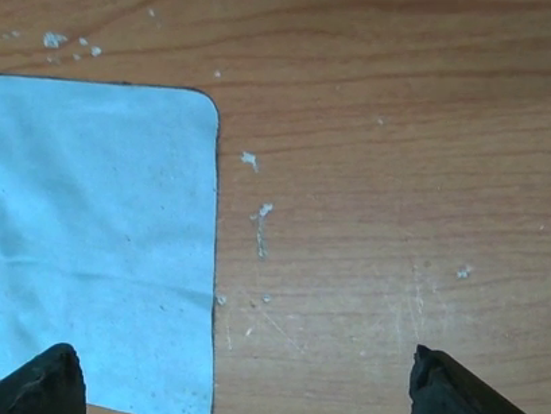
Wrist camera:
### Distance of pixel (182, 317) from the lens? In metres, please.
0.194 metres or so.

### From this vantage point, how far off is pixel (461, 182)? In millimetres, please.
Around 157 millimetres.

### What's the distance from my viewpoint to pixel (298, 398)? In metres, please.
Approximately 0.193 metres.

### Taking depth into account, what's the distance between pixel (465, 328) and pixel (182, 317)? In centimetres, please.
About 9.7 centimetres apart.

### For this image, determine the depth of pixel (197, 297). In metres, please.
0.190 metres, roughly.

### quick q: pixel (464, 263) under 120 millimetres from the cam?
No.

